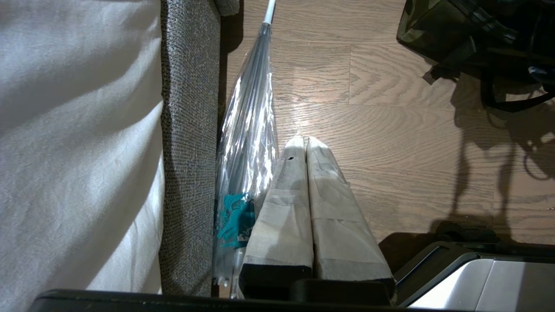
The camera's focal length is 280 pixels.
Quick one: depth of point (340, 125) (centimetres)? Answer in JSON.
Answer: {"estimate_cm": 61.0}
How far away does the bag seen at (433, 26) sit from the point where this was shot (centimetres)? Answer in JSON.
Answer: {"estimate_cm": 51.1}
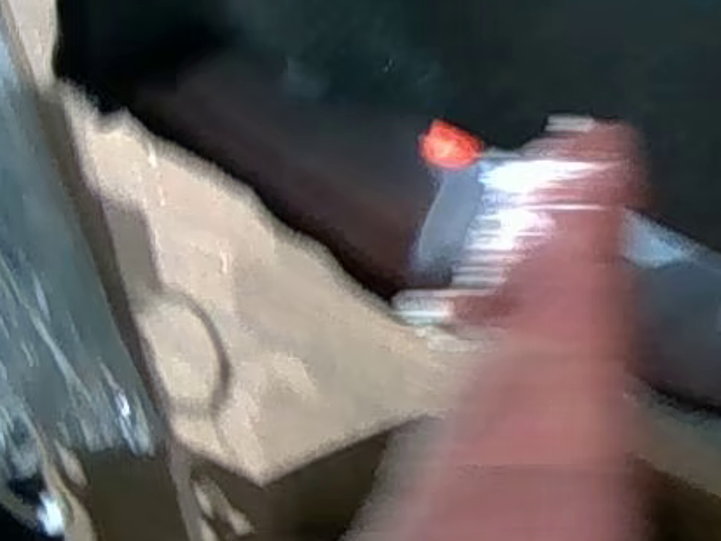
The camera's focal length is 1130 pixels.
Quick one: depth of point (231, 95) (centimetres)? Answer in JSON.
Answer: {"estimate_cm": 29.5}
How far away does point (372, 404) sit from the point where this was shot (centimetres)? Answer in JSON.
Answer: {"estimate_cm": 60.7}
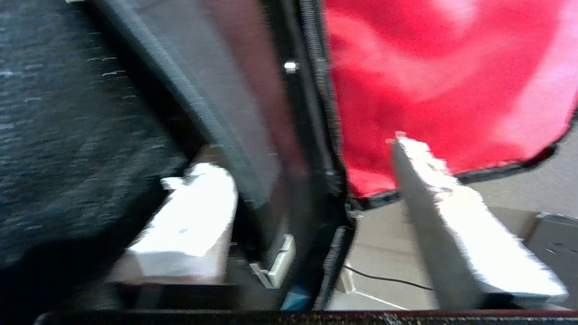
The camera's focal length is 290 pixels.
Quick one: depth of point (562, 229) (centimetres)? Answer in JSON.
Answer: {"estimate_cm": 30.9}
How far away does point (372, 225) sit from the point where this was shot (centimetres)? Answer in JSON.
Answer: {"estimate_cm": 50.3}
